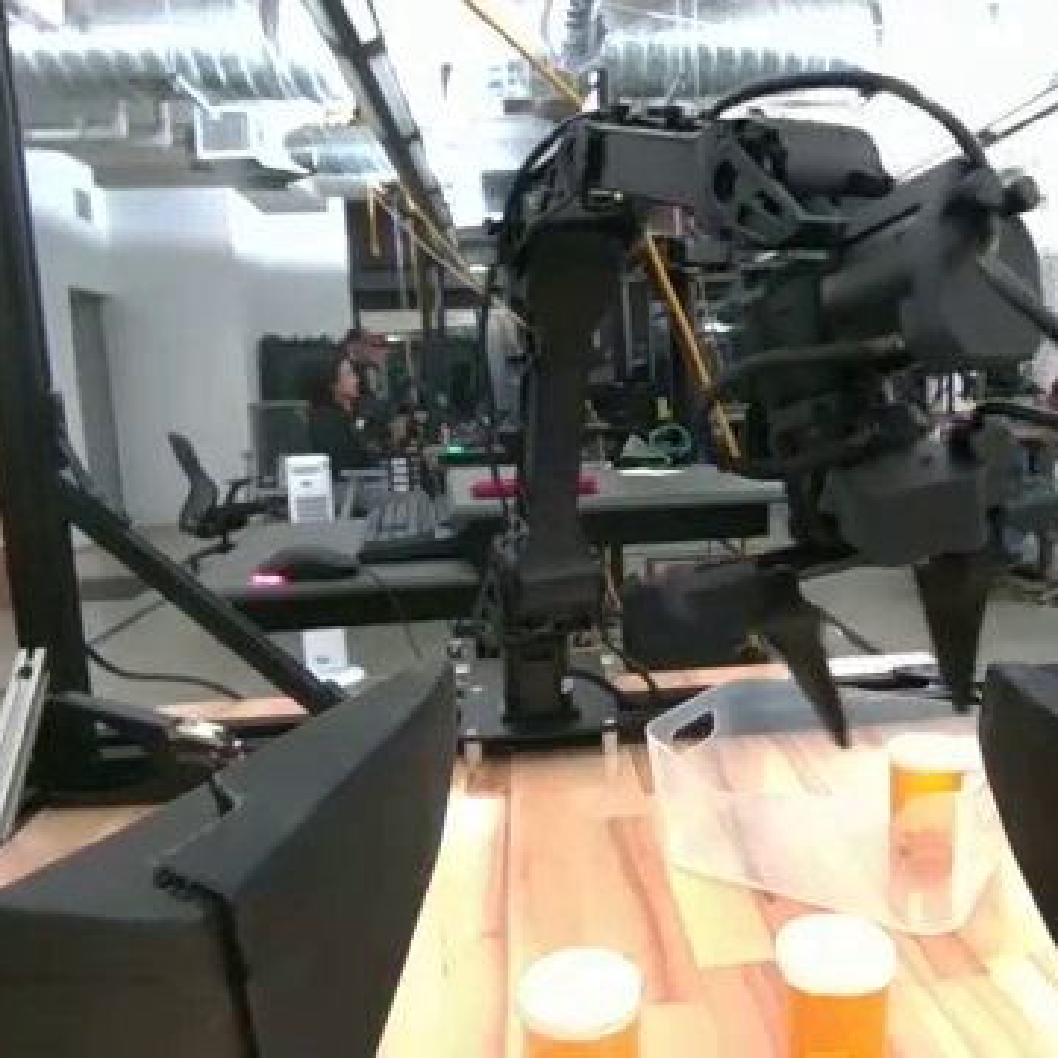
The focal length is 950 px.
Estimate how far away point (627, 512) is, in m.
1.192
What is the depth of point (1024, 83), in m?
4.220
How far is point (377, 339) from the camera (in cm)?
485.1
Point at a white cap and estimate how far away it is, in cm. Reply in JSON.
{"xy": [577, 994], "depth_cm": 35.0}
